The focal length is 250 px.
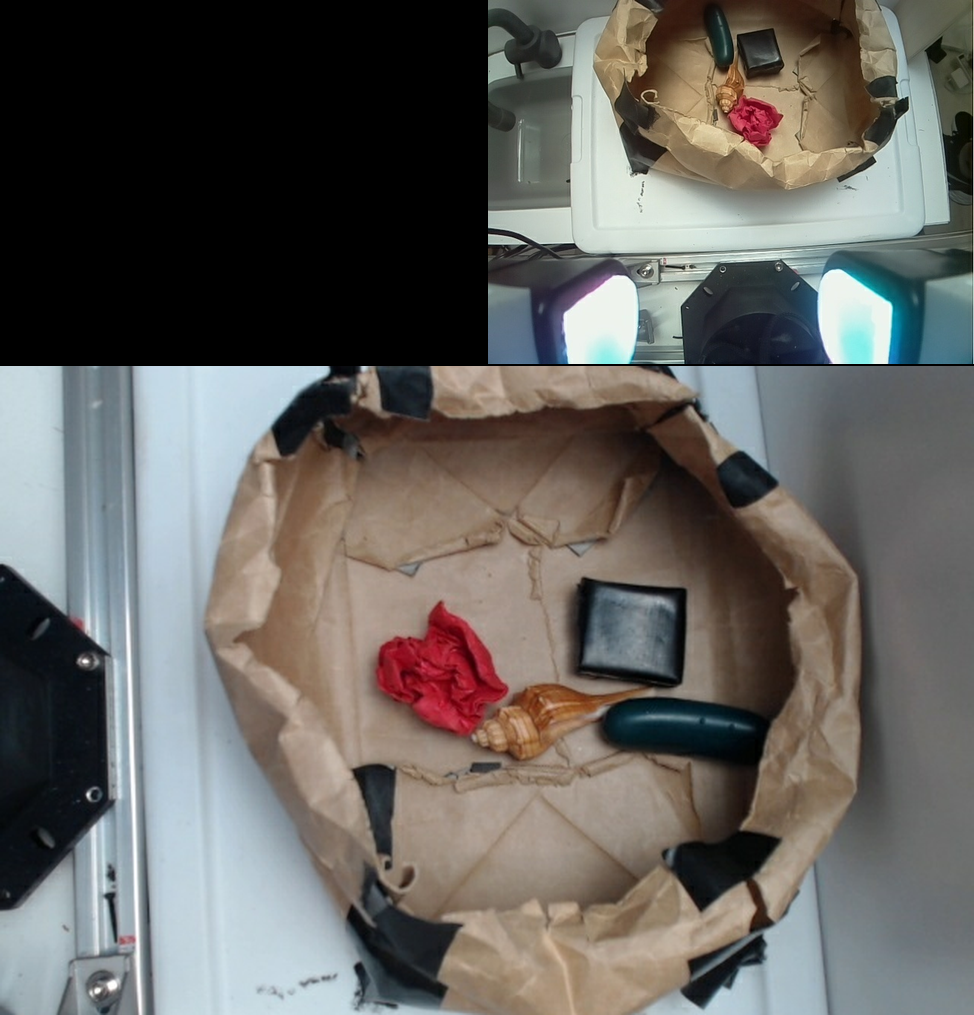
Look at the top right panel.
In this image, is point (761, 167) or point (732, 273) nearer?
point (761, 167)

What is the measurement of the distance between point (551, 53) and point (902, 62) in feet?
1.474

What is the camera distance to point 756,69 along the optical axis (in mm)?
279

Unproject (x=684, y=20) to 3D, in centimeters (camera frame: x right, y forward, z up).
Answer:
(-4.2, 29.4, 20.1)

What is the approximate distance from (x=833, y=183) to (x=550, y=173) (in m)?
0.344

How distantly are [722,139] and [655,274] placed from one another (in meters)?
0.186

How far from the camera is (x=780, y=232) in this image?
0.286 meters

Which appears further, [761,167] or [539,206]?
[539,206]

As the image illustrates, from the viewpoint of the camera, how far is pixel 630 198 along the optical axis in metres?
0.292

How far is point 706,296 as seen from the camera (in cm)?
26.2

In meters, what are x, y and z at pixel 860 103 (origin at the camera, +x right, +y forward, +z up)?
(0.155, 0.266, 0.090)

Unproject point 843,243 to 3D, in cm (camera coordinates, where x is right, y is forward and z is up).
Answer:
(14.4, 28.5, -6.6)

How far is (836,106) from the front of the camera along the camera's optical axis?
288 mm

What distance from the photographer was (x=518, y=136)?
0.308 metres

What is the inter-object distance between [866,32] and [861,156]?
11.4 centimetres

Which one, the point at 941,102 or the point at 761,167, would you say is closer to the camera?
the point at 761,167

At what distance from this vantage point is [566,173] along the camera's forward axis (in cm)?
30.1

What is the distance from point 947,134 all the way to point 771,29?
25.9 centimetres

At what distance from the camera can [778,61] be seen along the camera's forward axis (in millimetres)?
275

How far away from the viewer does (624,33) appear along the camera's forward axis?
7.86 inches

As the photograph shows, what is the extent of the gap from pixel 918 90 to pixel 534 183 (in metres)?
0.502
